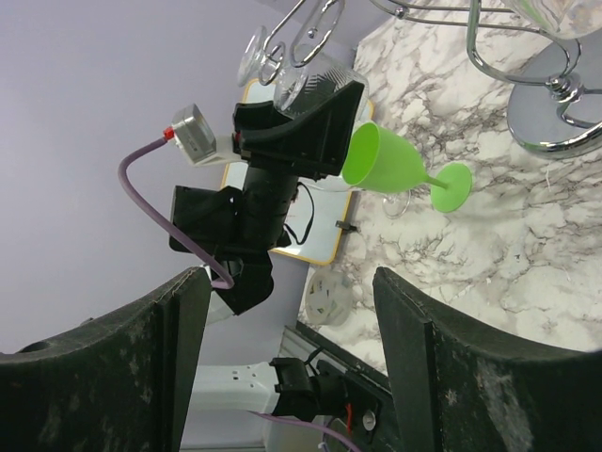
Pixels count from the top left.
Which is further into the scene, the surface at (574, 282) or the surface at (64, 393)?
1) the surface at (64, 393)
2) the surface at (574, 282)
2) the surface at (574, 282)
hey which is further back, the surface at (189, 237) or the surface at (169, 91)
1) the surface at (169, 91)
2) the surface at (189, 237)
1) the surface at (169, 91)
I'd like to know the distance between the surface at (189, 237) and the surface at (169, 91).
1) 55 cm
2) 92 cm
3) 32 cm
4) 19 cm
1) 55 cm
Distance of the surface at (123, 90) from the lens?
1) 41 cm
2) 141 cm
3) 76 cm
3) 76 cm
